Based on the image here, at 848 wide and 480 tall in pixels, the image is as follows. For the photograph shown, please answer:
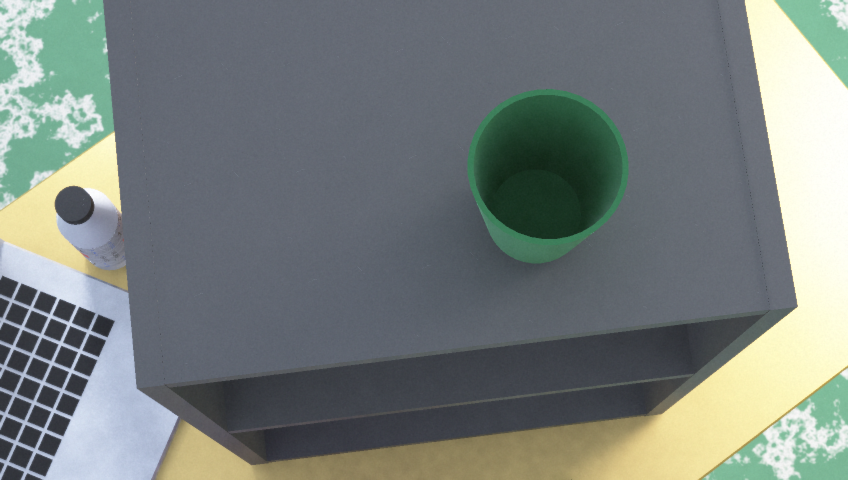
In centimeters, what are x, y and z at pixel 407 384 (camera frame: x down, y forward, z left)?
(10.4, 116.9, 1.2)

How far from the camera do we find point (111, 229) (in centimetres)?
138.1

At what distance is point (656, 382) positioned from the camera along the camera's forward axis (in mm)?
1356

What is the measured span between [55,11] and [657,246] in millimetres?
1793

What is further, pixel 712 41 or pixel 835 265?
pixel 835 265

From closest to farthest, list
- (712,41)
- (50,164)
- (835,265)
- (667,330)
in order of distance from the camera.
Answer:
(712,41) → (667,330) → (835,265) → (50,164)

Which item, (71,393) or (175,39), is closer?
(175,39)

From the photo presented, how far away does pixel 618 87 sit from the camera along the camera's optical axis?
3.051 ft

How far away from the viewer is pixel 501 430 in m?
1.434

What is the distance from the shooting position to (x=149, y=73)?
93.4cm

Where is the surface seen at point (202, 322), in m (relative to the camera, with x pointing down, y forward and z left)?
(0.046, 0.903, 0.123)

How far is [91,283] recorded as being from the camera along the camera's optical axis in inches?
57.83

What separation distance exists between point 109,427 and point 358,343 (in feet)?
1.977

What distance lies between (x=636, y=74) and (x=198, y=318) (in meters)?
0.283

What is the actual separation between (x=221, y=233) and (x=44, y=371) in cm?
59.5

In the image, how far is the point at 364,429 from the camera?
1.436m

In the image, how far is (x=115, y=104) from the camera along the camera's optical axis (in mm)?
930
